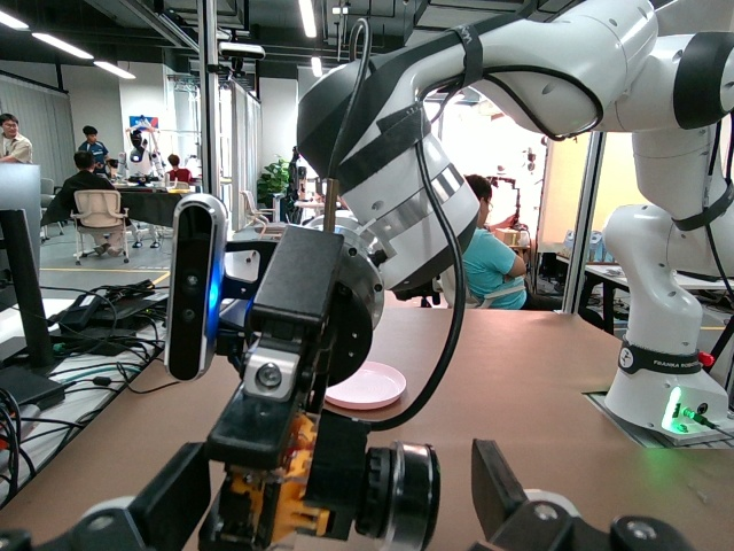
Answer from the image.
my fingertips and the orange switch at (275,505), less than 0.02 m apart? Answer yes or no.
No
